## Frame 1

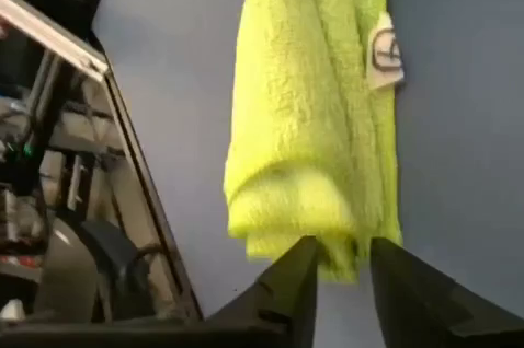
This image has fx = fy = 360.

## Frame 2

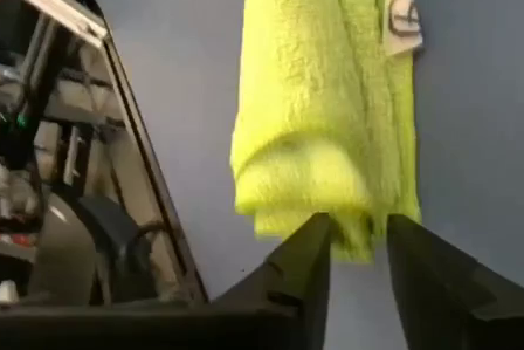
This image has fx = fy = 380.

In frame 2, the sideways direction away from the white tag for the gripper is left.
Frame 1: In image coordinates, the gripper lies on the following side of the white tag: left.
